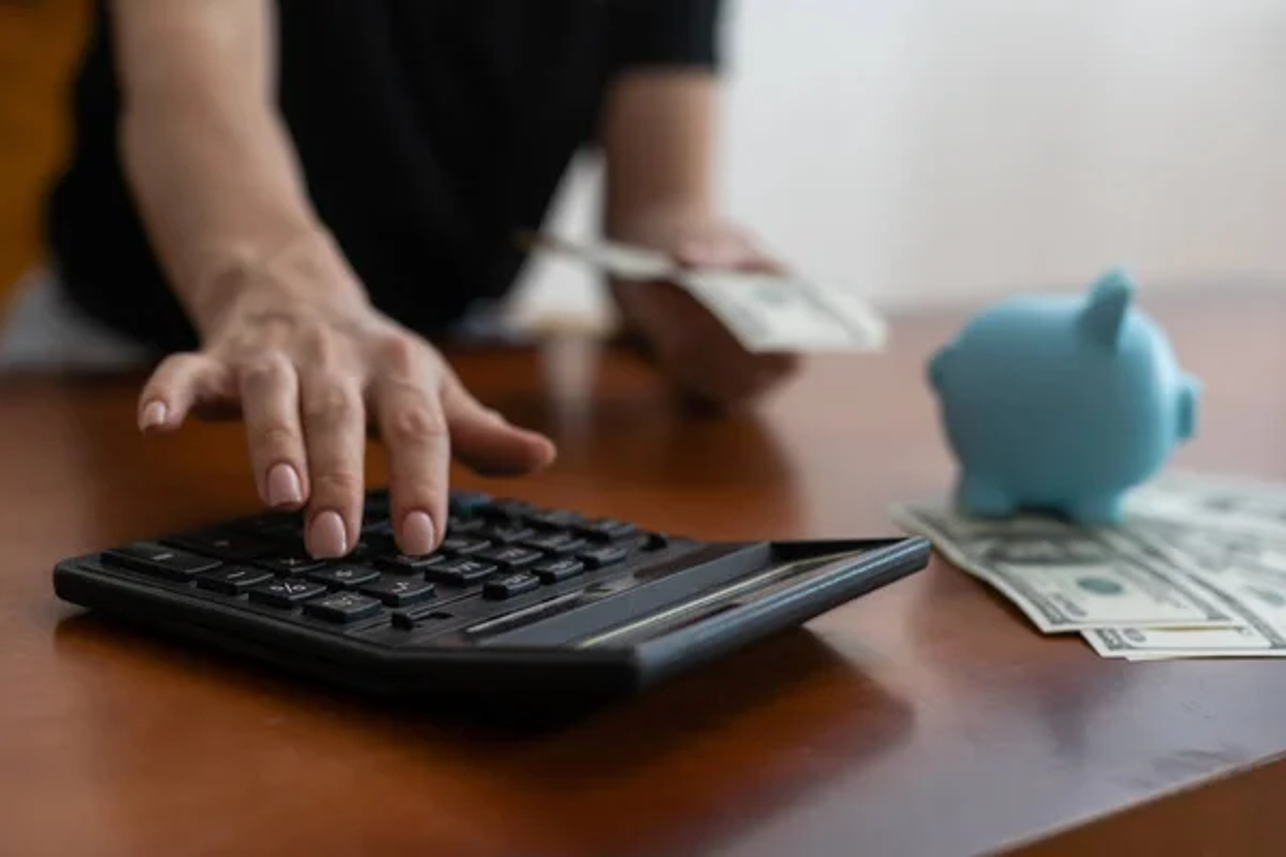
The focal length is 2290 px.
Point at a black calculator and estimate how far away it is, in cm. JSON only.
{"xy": [479, 600], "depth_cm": 53.5}
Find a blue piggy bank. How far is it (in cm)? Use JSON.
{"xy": [1062, 403], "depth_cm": 66.7}
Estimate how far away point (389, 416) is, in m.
0.634
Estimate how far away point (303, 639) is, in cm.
51.4
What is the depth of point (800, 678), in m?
0.542
